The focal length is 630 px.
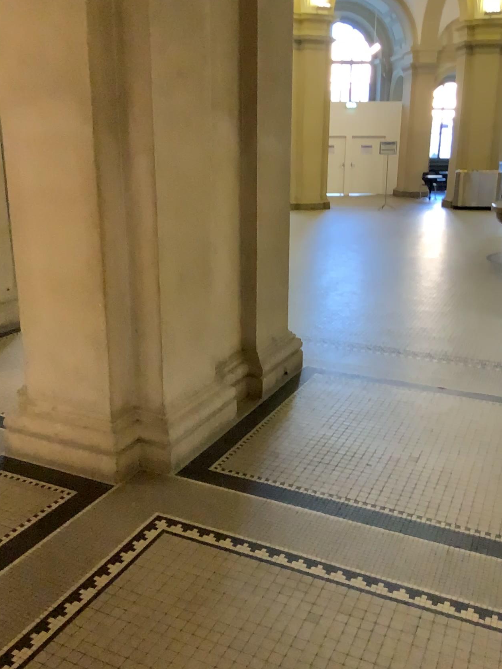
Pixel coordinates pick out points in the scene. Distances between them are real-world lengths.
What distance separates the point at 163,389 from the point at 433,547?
4.71ft

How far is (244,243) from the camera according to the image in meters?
3.95

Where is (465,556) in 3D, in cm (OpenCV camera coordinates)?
(84, 87, 250)

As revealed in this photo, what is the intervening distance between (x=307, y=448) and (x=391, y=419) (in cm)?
65

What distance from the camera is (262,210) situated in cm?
397

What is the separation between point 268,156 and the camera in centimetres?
390

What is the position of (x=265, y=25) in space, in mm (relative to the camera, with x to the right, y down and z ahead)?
(86, -1823, 3667)

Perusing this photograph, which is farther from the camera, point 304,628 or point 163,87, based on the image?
point 163,87

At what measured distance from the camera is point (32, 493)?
2.97 metres

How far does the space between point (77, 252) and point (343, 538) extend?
1.74 m

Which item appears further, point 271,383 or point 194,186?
point 271,383

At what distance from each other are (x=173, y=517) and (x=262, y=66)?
2607mm

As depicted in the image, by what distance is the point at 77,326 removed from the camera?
121 inches

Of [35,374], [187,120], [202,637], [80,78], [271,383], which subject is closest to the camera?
[202,637]

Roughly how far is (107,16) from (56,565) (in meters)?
2.28

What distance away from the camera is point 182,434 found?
3280 mm

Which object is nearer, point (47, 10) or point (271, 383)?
point (47, 10)

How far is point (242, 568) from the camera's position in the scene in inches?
96.2

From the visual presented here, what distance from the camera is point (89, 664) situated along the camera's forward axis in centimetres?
201

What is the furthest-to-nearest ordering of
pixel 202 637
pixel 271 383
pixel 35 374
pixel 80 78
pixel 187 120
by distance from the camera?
pixel 271 383
pixel 35 374
pixel 187 120
pixel 80 78
pixel 202 637

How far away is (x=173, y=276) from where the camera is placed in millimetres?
3093

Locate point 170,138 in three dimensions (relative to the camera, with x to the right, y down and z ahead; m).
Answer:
(-0.38, -0.91, 2.93)

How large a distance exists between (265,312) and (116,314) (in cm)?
133
